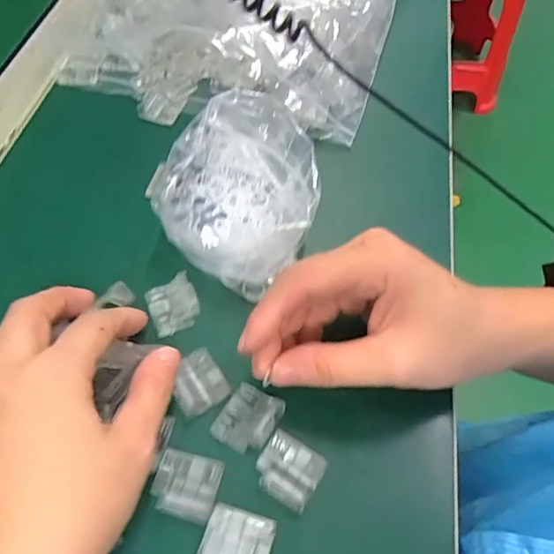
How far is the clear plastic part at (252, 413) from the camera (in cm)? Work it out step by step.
Endpoints: (263, 392), (230, 447)
Actual span ~ 3.2 cm
Apparent span = sqrt((263 - 230)**2 + (447 - 392)**2) = 64 px
Focal length ~ 510 px
Distance = focal length * actual span / apparent span = 510 * 3.2 / 64 = 25.5 cm
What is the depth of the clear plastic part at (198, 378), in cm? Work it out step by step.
Endpoints: (183, 357), (214, 406)
Actual span ~ 2.9 cm
Apparent span = sqrt((214 - 183)**2 + (406 - 357)**2) = 58 px
Distance = focal length * actual span / apparent span = 510 * 2.9 / 58 = 25.5 cm
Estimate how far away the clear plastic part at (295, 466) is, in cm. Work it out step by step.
Endpoints: (261, 452), (316, 488)
Actual span ~ 3.0 cm
Apparent span = sqrt((316 - 261)**2 + (488 - 452)**2) = 66 px
Distance = focal length * actual span / apparent span = 510 * 3.0 / 66 = 23.2 cm
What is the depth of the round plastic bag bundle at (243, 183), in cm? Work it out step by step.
Endpoints: (298, 124), (182, 254)
Actual span ~ 9.9 cm
Apparent span = sqrt((298 - 182)**2 + (254 - 124)**2) = 174 px
Distance = focal length * actual span / apparent span = 510 * 9.9 / 174 = 29.0 cm
